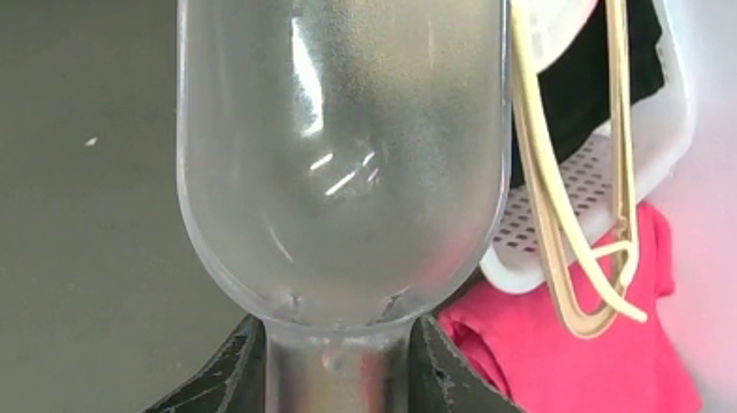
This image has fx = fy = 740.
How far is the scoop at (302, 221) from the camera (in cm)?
12.7
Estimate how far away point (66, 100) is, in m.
0.389
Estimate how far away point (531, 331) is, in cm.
53.5
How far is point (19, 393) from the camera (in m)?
0.380
